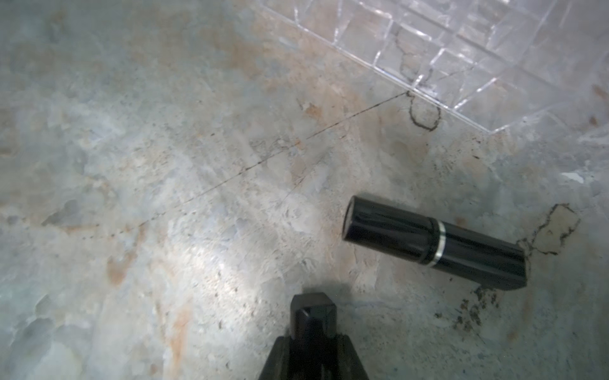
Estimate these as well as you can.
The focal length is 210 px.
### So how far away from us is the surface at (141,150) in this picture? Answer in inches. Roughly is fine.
Around 4 inches.

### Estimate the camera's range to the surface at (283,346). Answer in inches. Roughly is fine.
About 3 inches.

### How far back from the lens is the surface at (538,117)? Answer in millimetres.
100 millimetres.

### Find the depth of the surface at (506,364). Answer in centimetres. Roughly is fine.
It's 10 centimetres away.

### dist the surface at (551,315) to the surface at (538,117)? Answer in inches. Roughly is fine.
Roughly 3 inches.

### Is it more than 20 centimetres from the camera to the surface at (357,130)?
No

